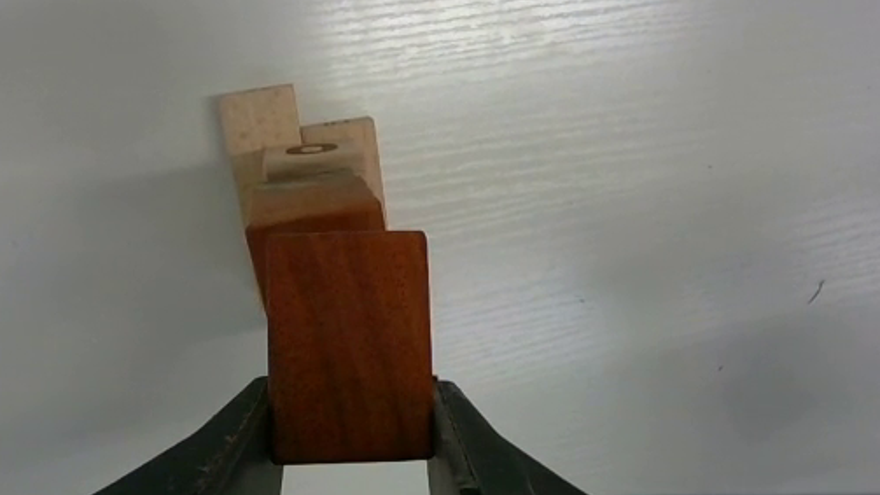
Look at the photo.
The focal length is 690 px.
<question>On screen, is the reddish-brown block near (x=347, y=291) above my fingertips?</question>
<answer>Yes.</answer>
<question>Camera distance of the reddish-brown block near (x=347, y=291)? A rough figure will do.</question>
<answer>About 13 cm from the camera.</answer>
